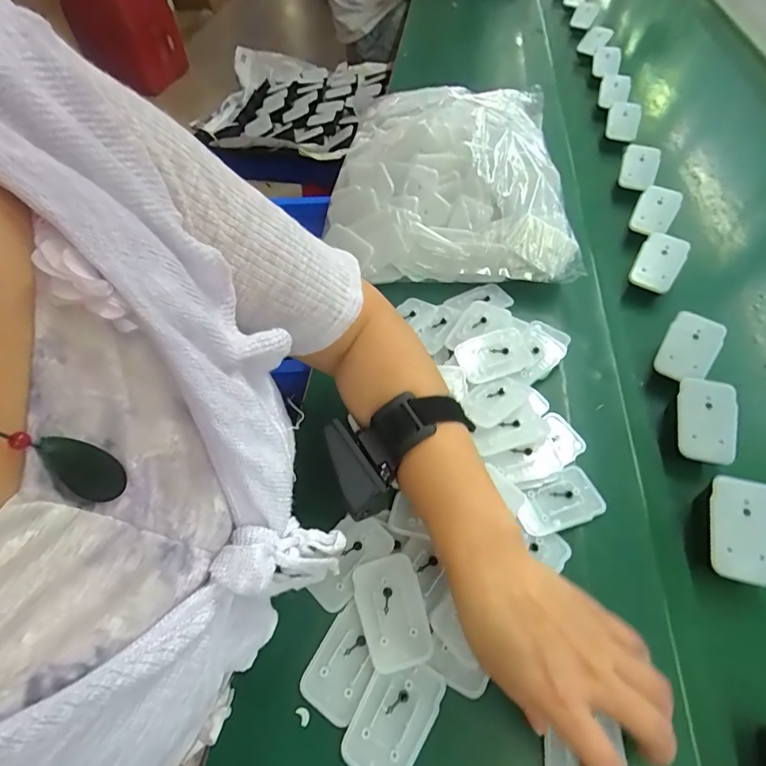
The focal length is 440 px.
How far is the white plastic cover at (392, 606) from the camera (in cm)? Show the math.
Edge pixels: (377, 559), (408, 668)
Actual size ~ 8.0 cm
Size in the image = sqrt((408 - 377)**2 + (668 - 559)**2) = 113 px
Depth = focal length * actual size / size in the image = 440 * 8.0 / 113 = 31.2 cm
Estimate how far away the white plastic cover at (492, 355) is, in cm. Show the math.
Edge pixels: (459, 367), (527, 343)
Actual size ~ 6.9 cm
Size in the image = sqrt((527 - 459)**2 + (367 - 343)**2) = 72 px
Depth = focal length * actual size / size in the image = 440 * 6.9 / 72 = 42.2 cm
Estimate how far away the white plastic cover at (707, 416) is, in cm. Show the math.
Edge pixels: (707, 380), (707, 463)
Actual size ~ 6.8 cm
Size in the image = 463 - 380 = 83 px
Depth = focal length * actual size / size in the image = 440 * 6.8 / 83 = 36.0 cm
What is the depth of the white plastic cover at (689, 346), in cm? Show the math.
Edge pixels: (705, 317), (675, 381)
Actual size ~ 6.5 cm
Size in the image = sqrt((705 - 675)**2 + (381 - 317)**2) = 71 px
Depth = focal length * actual size / size in the image = 440 * 6.5 / 71 = 40.3 cm
